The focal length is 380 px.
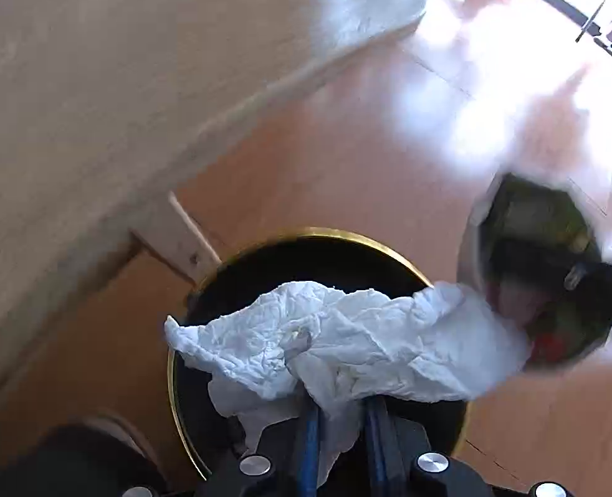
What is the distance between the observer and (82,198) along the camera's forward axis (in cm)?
10.3

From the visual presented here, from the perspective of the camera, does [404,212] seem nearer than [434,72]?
Yes

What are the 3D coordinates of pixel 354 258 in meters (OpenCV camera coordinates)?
(0.044, 0.009, 0.344)

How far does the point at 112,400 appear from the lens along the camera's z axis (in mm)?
496

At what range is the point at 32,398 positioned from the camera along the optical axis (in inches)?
18.28

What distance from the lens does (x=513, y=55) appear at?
4.425ft

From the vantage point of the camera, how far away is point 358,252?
33.8 centimetres

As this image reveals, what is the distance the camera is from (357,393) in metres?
0.10

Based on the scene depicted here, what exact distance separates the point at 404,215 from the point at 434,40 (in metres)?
0.87

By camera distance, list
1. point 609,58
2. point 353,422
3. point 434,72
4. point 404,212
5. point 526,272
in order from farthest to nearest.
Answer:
point 609,58 > point 434,72 > point 404,212 > point 526,272 > point 353,422

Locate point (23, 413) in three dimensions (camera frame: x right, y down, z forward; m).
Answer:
(-0.461, 0.240, 0.449)

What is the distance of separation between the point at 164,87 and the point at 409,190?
0.72 m

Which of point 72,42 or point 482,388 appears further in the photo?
point 72,42

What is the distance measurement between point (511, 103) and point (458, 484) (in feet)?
4.45

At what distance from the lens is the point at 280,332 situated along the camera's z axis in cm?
12.2

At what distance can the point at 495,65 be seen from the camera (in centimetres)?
123.3

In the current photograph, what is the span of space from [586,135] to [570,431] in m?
1.16

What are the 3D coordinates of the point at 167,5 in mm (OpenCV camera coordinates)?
(-76, -133, 167)

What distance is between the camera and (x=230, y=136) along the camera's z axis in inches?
5.15

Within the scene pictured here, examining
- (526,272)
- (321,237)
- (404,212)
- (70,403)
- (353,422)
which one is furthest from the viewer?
(404,212)

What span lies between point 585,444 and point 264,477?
2.909 feet

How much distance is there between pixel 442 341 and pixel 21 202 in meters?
0.15

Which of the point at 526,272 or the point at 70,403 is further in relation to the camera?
the point at 70,403
